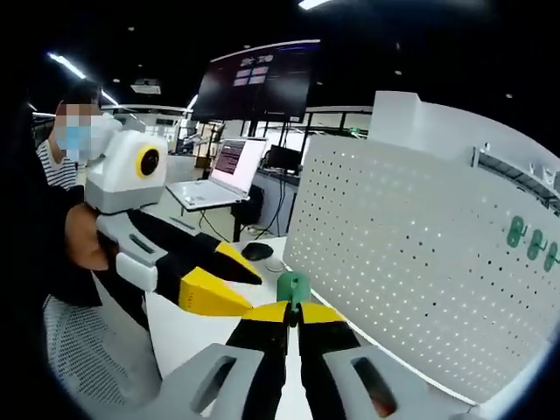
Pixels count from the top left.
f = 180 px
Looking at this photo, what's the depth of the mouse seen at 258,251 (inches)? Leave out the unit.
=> 21.5
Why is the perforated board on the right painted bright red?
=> It is not red; it is white.
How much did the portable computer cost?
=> The photo does not show what the computer cost, so I cannot tell.
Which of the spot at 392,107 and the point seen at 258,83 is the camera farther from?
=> spot at 392,107
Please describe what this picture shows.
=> A wide-angle view of an indoor workspace shows a robotic gripper with yellow tips near a small green object, a second yellow-tipped gripper beside a seated person on the left, a laptop, a large overhead display and a pale pegboard.
